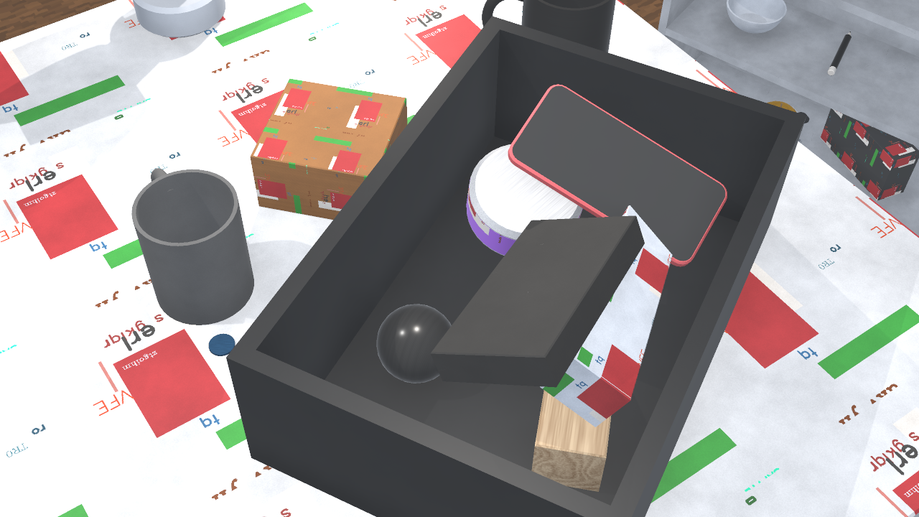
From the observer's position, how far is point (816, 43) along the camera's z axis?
6.260 ft

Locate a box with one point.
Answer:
[540, 302]

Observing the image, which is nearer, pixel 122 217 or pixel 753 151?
pixel 753 151

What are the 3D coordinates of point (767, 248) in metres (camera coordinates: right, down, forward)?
(0.251, -0.008, 0.904)

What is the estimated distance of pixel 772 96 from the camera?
2.092 metres

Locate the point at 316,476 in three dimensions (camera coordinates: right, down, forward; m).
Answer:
(-0.096, 0.146, 0.743)

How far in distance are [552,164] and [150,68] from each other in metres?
0.443

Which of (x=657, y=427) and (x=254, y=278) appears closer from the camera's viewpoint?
(x=657, y=427)

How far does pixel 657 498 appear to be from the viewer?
0.756 metres

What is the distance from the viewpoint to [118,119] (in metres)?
0.992

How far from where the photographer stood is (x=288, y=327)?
71.7cm

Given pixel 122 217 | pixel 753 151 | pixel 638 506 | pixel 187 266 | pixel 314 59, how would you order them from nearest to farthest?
1. pixel 638 506
2. pixel 187 266
3. pixel 753 151
4. pixel 122 217
5. pixel 314 59

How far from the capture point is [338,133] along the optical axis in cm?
89.9

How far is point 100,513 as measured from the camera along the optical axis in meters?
0.743

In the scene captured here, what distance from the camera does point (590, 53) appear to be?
2.867 ft

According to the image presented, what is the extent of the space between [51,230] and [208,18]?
0.905ft

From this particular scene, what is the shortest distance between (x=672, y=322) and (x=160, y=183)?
15.67 inches

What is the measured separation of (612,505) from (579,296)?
13.0cm
